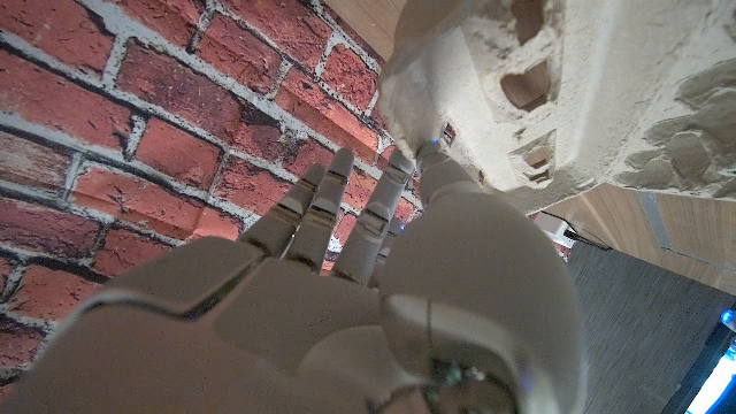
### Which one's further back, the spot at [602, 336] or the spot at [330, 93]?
The spot at [602, 336]

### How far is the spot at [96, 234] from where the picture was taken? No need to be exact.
Approximately 32 cm

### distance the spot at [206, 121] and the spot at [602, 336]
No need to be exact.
Approximately 219 cm

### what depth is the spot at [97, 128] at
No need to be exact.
Approximately 29 cm

